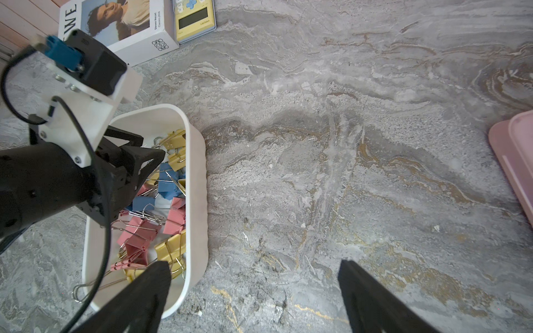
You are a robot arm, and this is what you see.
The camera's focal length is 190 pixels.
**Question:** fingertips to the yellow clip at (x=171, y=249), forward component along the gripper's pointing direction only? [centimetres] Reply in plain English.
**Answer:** For the fingertips to be even with the yellow clip at (x=171, y=249), the arm must advance 12.3 centimetres.

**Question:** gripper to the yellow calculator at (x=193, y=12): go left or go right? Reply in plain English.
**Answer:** To reach the yellow calculator at (x=193, y=12), the hand has to go left.

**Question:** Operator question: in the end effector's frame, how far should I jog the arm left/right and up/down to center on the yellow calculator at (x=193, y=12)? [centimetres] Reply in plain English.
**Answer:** Aligning the claw with the yellow calculator at (x=193, y=12) in the gripper's frame takes 11.9 centimetres to the left and 17.0 centimetres up.

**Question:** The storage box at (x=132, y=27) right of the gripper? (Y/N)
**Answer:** N.

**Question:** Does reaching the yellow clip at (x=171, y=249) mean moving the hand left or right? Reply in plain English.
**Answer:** The side of the gripper that the yellow clip at (x=171, y=249) is on is the left.

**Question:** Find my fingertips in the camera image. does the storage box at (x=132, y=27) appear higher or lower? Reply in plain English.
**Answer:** The storage box at (x=132, y=27) is higher in the camera image.

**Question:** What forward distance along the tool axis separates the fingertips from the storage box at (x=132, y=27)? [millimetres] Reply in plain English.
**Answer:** Moving straight along its axis, the tool tip reaches the level of the storage box at (x=132, y=27) after 353 millimetres.

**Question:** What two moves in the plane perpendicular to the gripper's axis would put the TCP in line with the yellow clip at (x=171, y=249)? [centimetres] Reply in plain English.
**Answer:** To center the yellow clip at (x=171, y=249) on the tool axis, the gripper moves 12.1 centimetres to the left and 13.0 centimetres down.

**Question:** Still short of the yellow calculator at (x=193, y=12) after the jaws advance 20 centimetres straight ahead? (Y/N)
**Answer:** Y.

